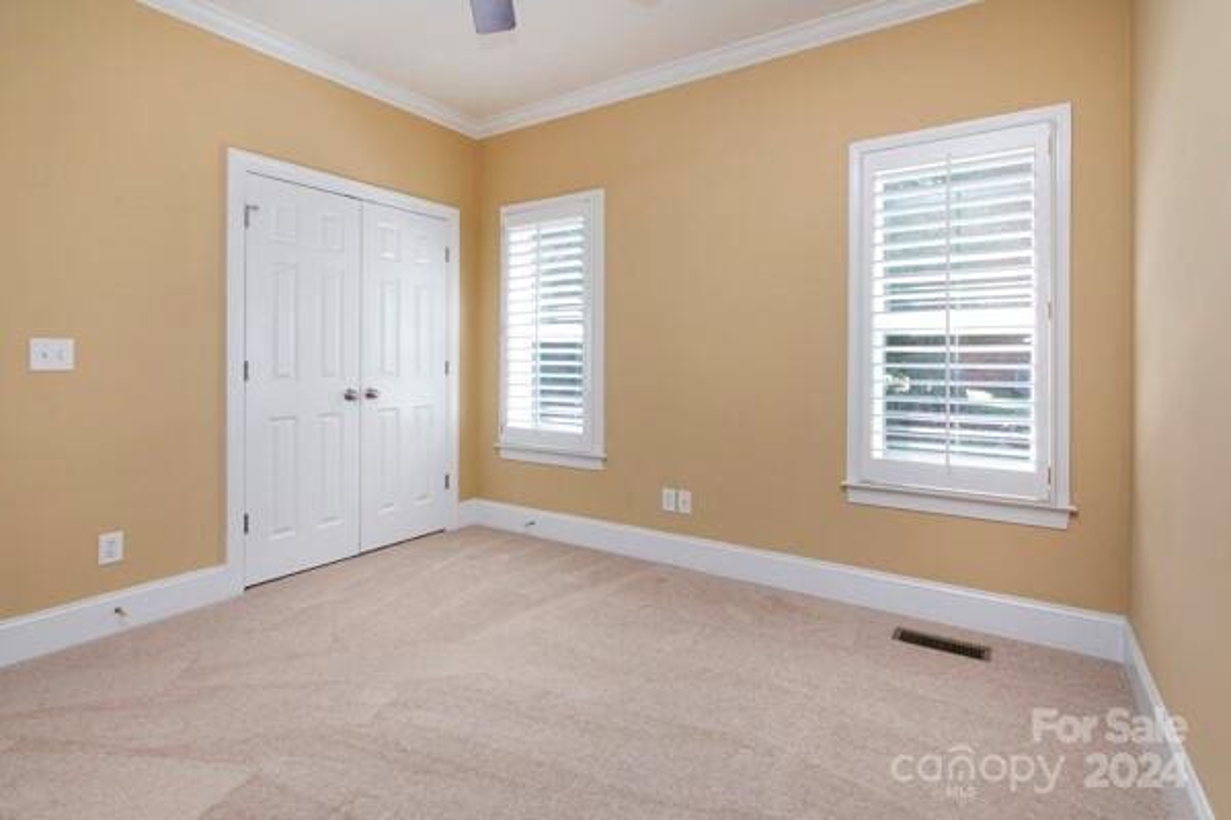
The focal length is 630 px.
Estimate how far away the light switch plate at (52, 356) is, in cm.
260.7
